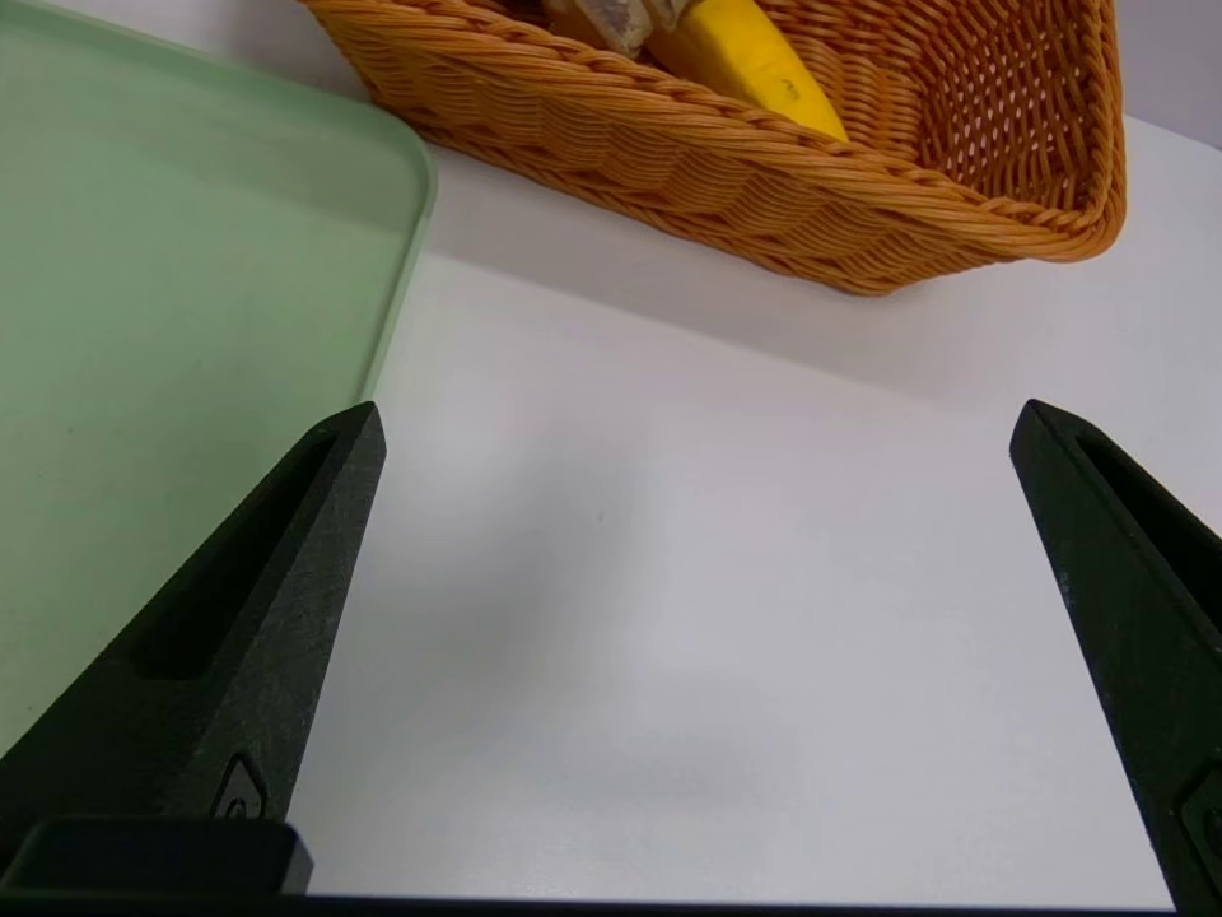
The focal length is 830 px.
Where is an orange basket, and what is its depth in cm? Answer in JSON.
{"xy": [456, 65], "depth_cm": 23.4}
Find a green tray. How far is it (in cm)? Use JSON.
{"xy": [99, 297], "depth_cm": 25.7}
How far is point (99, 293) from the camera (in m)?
0.26
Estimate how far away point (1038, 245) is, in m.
0.25
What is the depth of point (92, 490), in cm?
23.5
